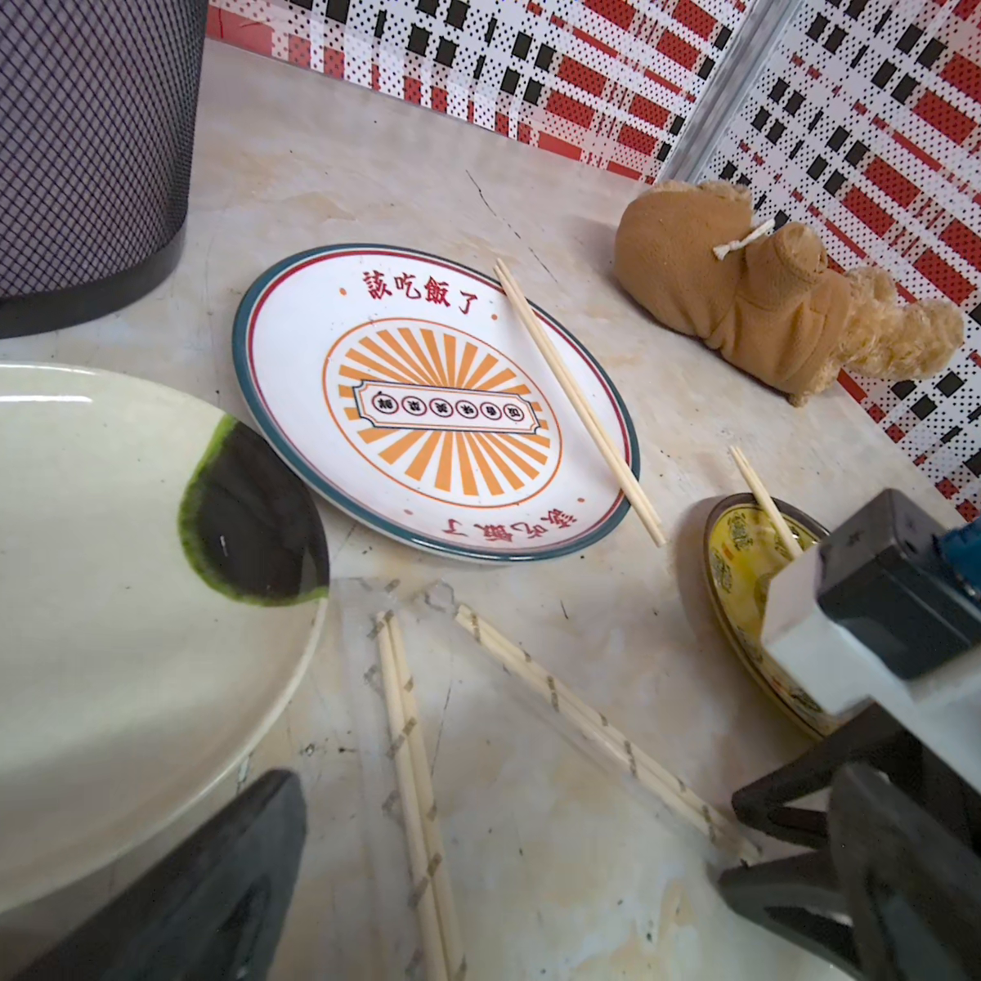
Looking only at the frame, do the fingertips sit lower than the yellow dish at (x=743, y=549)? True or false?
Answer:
True.
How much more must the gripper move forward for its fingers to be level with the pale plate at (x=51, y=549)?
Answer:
Close to 0.077 meters.
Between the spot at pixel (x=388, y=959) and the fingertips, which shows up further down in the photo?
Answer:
In the photo, the spot at pixel (x=388, y=959) appears further down.
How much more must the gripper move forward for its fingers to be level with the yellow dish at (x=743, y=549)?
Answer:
Close to 0.214 meters.
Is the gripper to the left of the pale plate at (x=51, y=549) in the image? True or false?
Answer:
false
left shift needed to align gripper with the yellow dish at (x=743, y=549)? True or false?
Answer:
false
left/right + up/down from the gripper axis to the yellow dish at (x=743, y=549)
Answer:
Go 0.107 meters right and 0.092 meters down.
